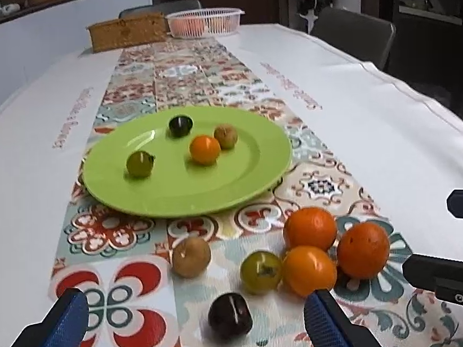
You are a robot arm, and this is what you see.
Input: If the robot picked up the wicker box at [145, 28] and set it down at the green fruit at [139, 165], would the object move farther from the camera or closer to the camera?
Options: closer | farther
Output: closer
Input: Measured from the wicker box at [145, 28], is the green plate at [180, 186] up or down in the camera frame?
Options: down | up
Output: down
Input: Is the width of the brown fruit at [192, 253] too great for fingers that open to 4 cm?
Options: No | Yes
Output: No
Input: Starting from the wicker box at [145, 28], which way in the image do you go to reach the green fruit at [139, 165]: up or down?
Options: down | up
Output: down
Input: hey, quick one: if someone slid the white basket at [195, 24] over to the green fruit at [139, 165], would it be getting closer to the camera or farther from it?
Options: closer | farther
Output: closer
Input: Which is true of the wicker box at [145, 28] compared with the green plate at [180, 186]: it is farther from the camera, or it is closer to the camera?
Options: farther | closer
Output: farther
